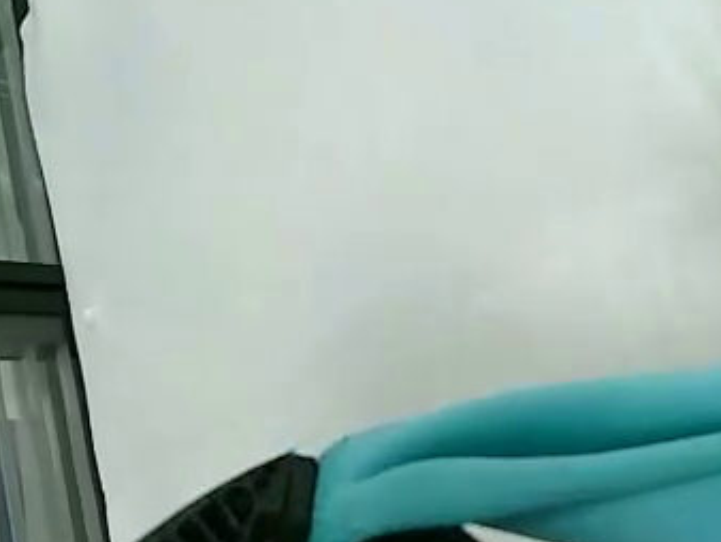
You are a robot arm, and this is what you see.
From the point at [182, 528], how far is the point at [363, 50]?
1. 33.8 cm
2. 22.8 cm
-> 1
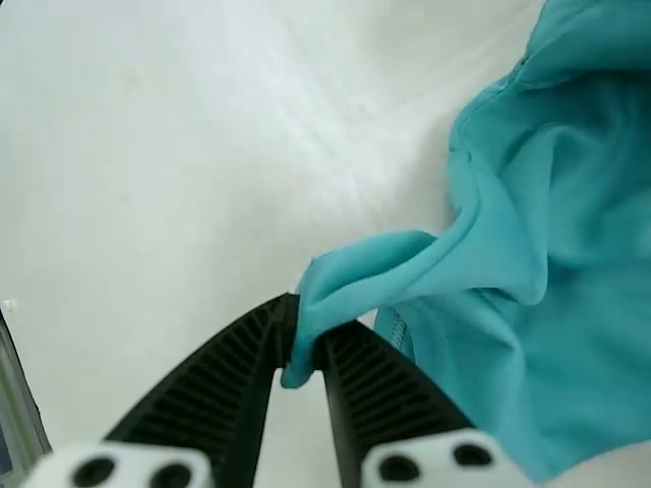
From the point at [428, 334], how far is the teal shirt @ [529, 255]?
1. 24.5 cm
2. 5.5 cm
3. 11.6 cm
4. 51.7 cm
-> 2
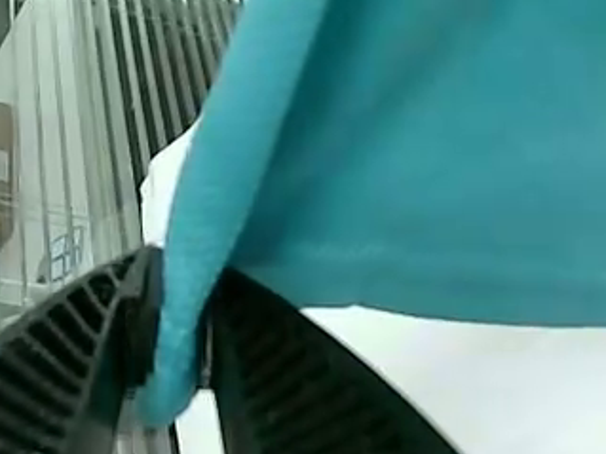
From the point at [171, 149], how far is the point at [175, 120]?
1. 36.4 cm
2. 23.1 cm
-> 2
